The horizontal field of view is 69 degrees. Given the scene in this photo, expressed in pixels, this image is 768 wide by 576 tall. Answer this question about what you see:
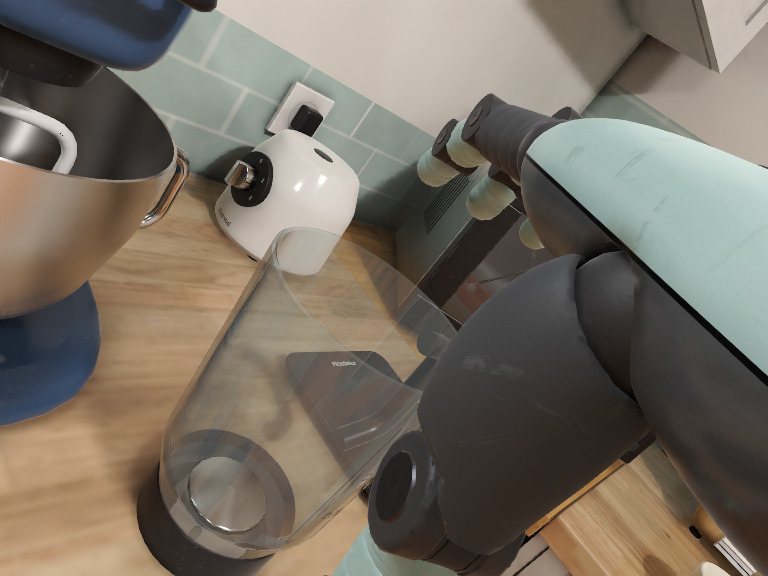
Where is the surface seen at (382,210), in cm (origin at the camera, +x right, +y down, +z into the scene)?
(-0.3, -16.0, 115.0)

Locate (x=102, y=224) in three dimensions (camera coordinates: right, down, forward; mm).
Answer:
(-147, -33, 290)

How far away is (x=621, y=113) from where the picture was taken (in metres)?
1.295

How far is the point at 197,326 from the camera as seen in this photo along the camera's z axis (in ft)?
1.795

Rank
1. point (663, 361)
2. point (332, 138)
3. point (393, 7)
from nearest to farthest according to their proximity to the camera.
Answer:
point (663, 361), point (393, 7), point (332, 138)

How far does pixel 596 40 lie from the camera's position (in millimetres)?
1174

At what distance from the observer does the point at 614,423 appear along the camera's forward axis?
0.242 feet

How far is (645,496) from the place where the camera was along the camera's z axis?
931mm

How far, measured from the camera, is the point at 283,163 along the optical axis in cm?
68.4

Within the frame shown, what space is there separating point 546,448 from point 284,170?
644 millimetres

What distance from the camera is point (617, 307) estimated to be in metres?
0.072

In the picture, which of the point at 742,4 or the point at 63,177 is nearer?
the point at 63,177

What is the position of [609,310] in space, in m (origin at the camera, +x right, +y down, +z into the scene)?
(0.029, 0.003, 0.072)

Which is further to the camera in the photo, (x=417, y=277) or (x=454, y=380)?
(x=417, y=277)

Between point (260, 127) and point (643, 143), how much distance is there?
2.623 ft

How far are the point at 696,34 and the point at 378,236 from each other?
68.8 cm

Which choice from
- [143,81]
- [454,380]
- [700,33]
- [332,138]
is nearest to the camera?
[454,380]

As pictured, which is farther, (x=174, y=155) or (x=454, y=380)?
(x=174, y=155)

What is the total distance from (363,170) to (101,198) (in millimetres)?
779

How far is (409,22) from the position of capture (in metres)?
0.851

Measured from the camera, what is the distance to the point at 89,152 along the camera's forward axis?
15.86 inches

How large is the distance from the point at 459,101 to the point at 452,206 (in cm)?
25.6

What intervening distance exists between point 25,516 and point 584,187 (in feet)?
1.181
